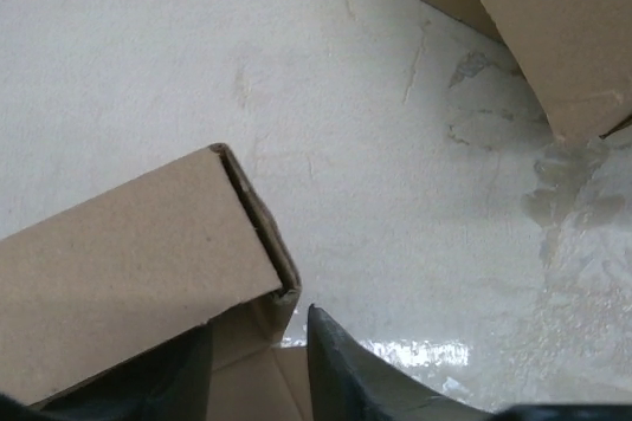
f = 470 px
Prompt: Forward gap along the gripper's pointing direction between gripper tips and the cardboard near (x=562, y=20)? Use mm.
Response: 71mm

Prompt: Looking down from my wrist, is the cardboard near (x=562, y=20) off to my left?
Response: no

